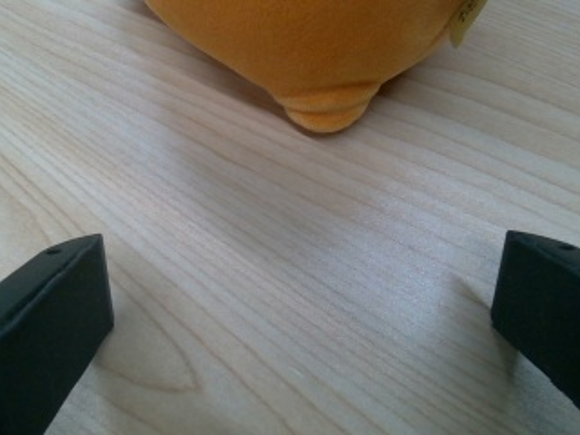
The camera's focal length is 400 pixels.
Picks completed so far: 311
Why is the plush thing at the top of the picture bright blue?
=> It isn't blue; the soft plush-looking thing at the top is orange.
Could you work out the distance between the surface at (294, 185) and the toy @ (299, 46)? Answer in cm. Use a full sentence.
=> The distance of the surface at (294, 185) from the toy @ (299, 46) is about 3.8 cm.
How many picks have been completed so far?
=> 311 picks
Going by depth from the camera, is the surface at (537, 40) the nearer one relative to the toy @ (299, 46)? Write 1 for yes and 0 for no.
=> 0
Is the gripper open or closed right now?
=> The gripper is open, with its two dark fingers well apart.
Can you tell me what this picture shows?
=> A soft orange plush-looking object sits on a light wood-grain surface, with two dark gripper fingers at the lower left and right edges.
